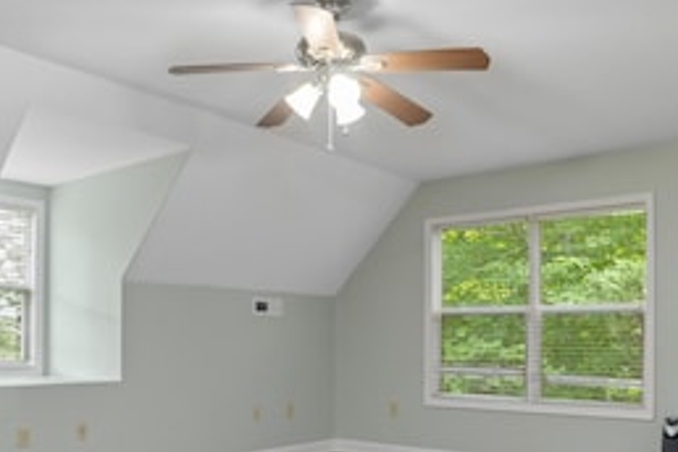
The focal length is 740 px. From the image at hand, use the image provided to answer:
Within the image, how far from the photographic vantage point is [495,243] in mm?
6007

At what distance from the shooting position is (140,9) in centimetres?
322

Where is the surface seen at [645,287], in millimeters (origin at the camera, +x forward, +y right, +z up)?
(5165, 2141, -455)

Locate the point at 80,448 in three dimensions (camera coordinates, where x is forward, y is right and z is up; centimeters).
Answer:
(470, -171, -147)

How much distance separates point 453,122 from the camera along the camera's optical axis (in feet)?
15.4

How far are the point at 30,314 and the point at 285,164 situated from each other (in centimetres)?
223

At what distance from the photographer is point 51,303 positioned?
556 cm

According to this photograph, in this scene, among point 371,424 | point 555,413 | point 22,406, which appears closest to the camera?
point 22,406

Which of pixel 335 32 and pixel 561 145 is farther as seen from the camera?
pixel 561 145

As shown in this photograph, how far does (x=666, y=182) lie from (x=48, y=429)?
174 inches

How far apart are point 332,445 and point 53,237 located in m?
2.97

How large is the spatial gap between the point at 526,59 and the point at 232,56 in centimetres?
141

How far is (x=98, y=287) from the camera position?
5.23 metres

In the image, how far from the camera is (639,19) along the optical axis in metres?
3.25

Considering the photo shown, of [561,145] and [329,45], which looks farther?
[561,145]

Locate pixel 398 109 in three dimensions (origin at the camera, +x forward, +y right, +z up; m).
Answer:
(3.54, 0.27, 0.52)

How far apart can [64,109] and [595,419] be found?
4040 mm

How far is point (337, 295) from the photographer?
679cm

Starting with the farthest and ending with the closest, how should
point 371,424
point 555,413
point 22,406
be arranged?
point 371,424, point 555,413, point 22,406

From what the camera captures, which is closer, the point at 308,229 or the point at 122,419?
the point at 122,419

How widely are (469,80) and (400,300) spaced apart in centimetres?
278

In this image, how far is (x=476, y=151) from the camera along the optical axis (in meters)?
5.37

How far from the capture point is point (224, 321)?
5.79 m
